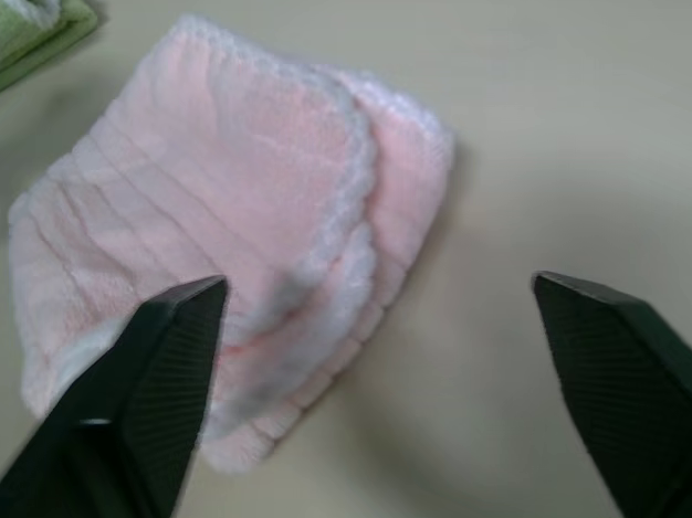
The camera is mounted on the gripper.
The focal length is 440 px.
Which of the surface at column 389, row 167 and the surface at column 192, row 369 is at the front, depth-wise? The surface at column 192, row 369 is in front.
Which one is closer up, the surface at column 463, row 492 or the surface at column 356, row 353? The surface at column 463, row 492, it seems.
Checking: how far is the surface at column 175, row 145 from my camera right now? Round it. That's 20 centimeters.
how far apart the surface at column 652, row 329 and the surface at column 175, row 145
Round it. Roughly 19 centimeters.
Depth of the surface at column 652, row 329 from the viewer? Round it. It's 7 centimeters away.
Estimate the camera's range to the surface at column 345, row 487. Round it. It's 11 centimeters away.
